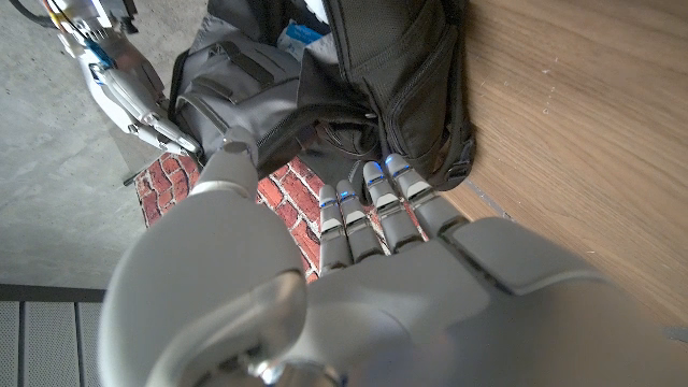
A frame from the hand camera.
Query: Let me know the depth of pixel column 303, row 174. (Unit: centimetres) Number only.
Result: 81.3
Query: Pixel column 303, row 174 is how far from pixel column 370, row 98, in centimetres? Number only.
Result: 59.4
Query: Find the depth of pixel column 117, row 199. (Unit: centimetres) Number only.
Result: 111.1
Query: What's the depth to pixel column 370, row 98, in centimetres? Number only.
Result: 23.8
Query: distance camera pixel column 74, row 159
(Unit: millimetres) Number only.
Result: 927
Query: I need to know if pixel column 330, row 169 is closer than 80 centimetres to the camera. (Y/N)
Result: Y
